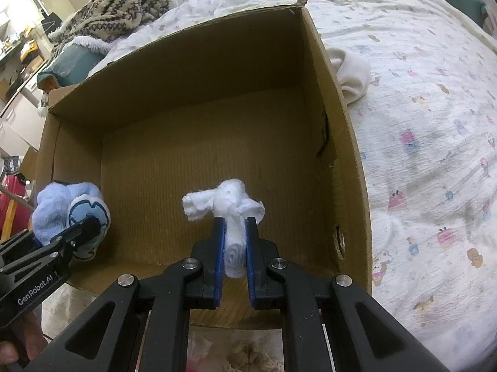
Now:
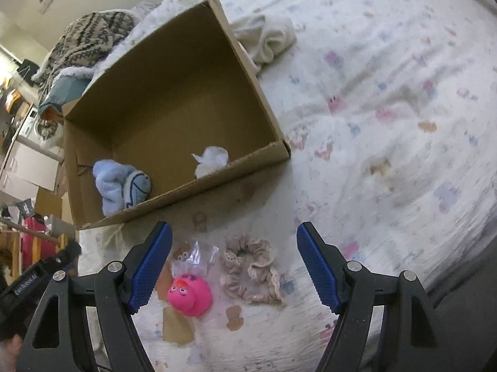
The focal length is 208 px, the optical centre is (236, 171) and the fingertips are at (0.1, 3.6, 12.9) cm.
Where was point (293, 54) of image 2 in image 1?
[362, 113]
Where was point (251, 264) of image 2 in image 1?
out of view
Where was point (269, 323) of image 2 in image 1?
out of view
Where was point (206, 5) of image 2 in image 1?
[296, 12]
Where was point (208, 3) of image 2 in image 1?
[300, 11]
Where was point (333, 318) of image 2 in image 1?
out of view
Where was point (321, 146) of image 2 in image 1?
[376, 263]
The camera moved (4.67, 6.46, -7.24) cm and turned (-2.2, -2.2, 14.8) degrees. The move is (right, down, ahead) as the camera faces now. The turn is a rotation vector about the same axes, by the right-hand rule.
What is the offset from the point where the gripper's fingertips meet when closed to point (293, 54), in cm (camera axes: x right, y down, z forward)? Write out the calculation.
Match in image 1: (362, 113)
Lens distortion: too large to triangulate
Estimated depth ≈ 26.7 cm
Right of the camera ≈ 8.7 cm
Down from the camera ≈ -17.6 cm
From the fingertips = (right, down, depth) - fingertips = (8.7, -17.6, 26.7) - (0.1, 3.6, 12.9) = (8.6, -21.2, 13.8) cm
Would the fingertips close on that exact spot? no
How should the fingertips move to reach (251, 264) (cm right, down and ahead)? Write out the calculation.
Match in image 1: out of view, so can't triangulate
Estimated depth ≈ 16.5 cm
Right of the camera ≈ 1.3 cm
Down from the camera ≈ 8.0 cm
From the fingertips = (right, down, depth) - fingertips = (1.3, 8.0, 16.5) - (0.1, 3.6, 12.9) = (1.2, 4.4, 3.6) cm
Would the fingertips close on that exact spot? no
